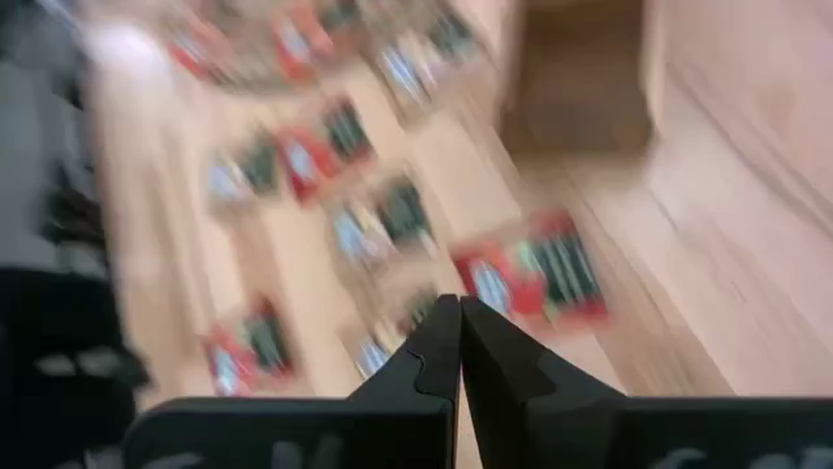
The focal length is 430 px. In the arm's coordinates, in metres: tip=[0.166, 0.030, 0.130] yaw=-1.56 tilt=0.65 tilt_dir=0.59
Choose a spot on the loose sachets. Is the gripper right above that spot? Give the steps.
Loose sachets: at (534, 271)
Where the gripper would land: (535, 310)
Offset right in the picture ≈ 0.000 m
Offset up in the picture ≈ 0.022 m
Picture right, in the arm's axes = (cos(yaw), sin(yaw)) = (cos(-1.56), sin(-1.56)) = (0.011, -1.000)
Picture up, in the arm's axes = (-sin(yaw), cos(yaw)) = (1.000, 0.011)
Move = offset right × picture right + offset up × picture up = 0.000 × (0.011, -1.000) + 0.022 × (1.000, 0.011) = (0.022, 0.000) m
Goal = tip + move = (0.166, 0.030) + (0.022, 0.000) = (0.188, 0.030) m
Length of the move = √(0.022² + 0.000²) = 0.022 m
Lined up (within 0.02 m)? 0.022 ≥ 0.02, so no
